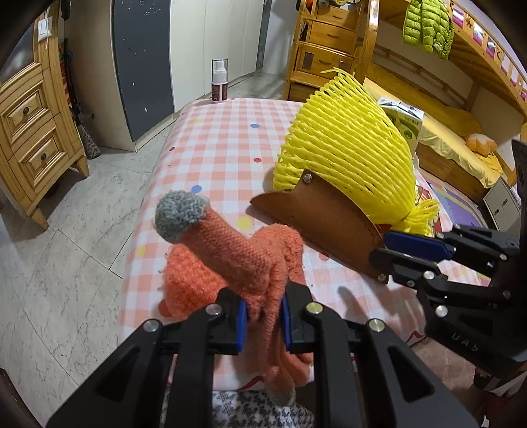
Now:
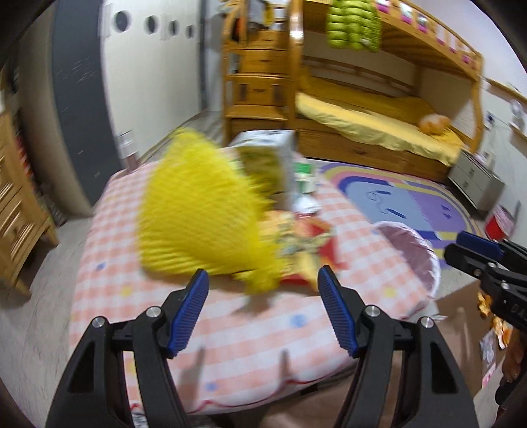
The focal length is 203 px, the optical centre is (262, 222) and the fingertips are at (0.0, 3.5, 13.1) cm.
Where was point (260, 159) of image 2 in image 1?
[401, 126]
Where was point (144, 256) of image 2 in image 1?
[277, 182]
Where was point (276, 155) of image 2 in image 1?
[415, 127]
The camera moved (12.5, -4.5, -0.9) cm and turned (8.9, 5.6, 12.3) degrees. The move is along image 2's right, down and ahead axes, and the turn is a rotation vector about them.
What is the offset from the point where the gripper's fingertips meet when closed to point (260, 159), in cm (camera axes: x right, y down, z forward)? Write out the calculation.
Same point in image 1: (401, 126)
Lens distortion: too large to triangulate
Estimated depth ≈ 22.4 cm
Right of the camera ≈ -0.3 cm
Down from the camera ≈ -7.2 cm
From the fingertips = (right, down, depth) − fingertips = (-0.3, -7.2, 22.4) − (0.0, 3.5, 13.1) = (-0.3, -10.7, 9.3) cm
Between the fingers? no
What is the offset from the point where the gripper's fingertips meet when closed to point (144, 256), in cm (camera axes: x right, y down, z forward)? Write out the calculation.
Same point in image 1: (277, 182)
Lens distortion: too large to triangulate
Estimated depth ≈ 19.3 cm
Right of the camera ≈ -12.9 cm
Down from the camera ≈ 3.8 cm
From the fingertips = (right, down, depth) − fingertips = (-12.9, 3.8, 19.3) − (0.0, 3.5, 13.1) = (-12.9, 0.3, 6.2) cm
Between the fingers? no
